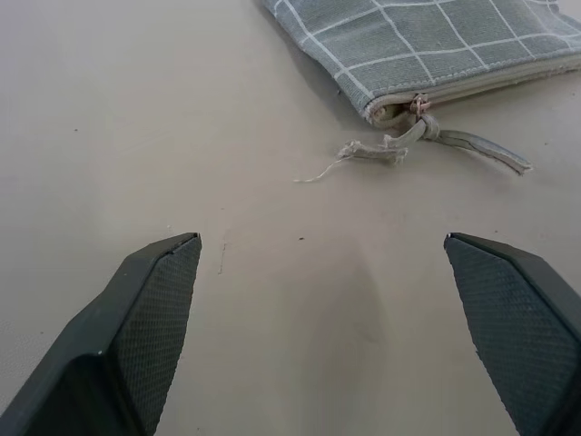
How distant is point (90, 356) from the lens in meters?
0.056

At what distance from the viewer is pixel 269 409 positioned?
0.096 meters

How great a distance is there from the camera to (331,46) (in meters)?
0.166

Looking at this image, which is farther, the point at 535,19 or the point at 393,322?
the point at 535,19

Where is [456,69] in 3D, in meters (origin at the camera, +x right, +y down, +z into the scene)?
(0.080, -0.072, 0.172)

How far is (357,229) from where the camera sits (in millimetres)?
134

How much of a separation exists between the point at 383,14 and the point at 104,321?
0.196m

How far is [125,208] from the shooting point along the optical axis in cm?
12.2

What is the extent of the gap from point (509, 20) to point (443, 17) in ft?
0.162

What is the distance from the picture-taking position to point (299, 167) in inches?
5.69

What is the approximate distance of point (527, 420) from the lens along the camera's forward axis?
0.217ft

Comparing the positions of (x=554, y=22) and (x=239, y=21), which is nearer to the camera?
(x=239, y=21)

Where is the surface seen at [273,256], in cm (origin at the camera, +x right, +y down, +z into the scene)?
(-0.5, 1.3, 12.3)

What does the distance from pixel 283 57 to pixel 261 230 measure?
0.321 ft

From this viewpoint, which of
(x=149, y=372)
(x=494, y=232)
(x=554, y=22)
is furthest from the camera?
(x=554, y=22)

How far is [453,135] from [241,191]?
9.6cm

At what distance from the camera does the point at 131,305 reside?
62 millimetres
